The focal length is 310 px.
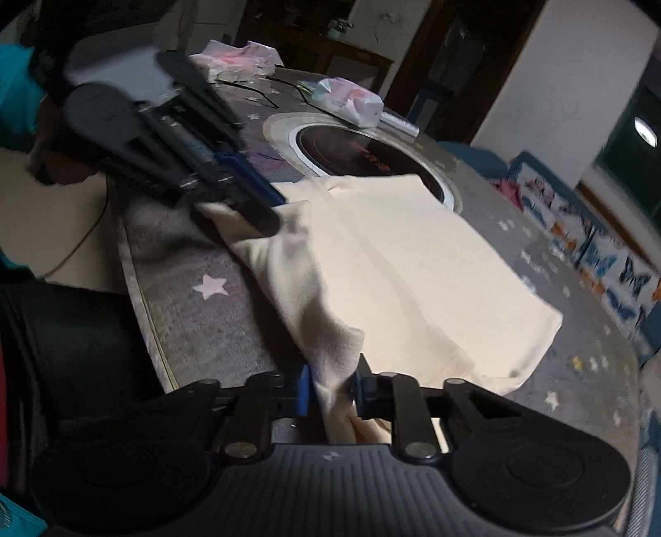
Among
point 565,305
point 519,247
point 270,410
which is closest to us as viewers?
point 270,410

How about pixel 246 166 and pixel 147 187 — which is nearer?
pixel 147 187

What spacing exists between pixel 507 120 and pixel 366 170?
6.240 feet

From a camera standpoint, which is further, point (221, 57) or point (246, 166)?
point (221, 57)

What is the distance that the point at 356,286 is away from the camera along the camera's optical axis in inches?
8.19

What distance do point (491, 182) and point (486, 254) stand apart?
1375 millimetres

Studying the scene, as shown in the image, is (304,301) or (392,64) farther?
(392,64)

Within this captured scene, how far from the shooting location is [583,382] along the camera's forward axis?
0.257m

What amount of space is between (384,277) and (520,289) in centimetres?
19.7

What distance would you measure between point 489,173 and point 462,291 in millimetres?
1434

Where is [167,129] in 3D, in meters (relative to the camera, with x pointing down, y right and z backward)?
(-0.081, -0.084, -0.128)

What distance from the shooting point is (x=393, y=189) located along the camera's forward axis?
14.05 inches

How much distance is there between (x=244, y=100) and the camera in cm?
44.1

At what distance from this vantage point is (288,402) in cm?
9.2

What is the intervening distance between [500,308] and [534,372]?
0.072 meters

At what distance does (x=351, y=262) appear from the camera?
222 millimetres

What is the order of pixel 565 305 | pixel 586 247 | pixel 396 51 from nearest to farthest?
pixel 565 305, pixel 586 247, pixel 396 51

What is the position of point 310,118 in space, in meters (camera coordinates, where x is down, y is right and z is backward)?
(-0.284, -0.034, -0.467)

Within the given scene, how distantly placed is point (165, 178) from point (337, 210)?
16.1cm

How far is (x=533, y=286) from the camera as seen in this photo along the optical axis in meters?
0.346

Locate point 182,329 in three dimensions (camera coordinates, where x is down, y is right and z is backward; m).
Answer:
(0.025, -0.084, -0.160)

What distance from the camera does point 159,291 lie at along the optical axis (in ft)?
0.560

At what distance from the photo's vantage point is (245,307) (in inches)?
7.27
